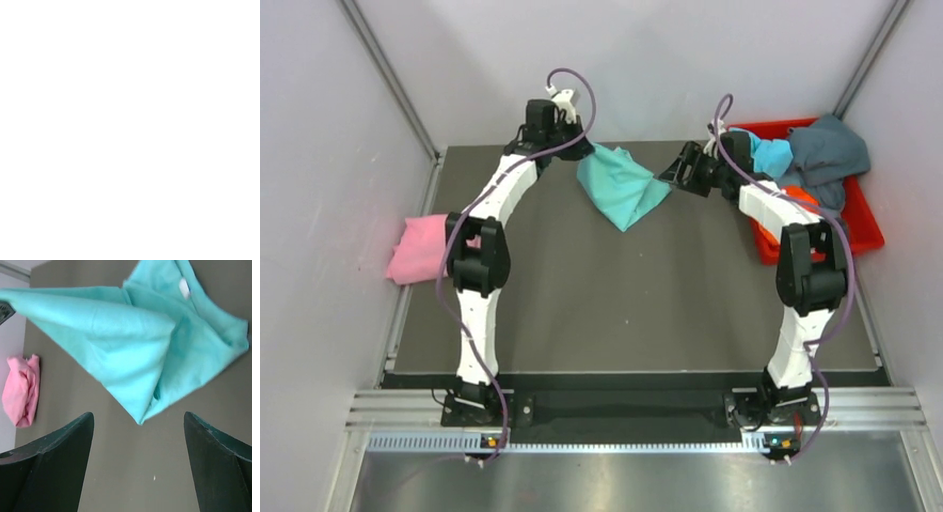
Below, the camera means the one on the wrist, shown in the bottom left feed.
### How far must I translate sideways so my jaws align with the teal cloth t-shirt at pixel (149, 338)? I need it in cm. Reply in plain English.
Measured left/right from the fingertips, the teal cloth t-shirt at pixel (149, 338) sits 1.0 cm to the right.

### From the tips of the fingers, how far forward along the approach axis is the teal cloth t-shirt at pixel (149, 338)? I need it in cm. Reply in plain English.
The remaining forward travel before the fingers are even with the teal cloth t-shirt at pixel (149, 338) is 10.5 cm.

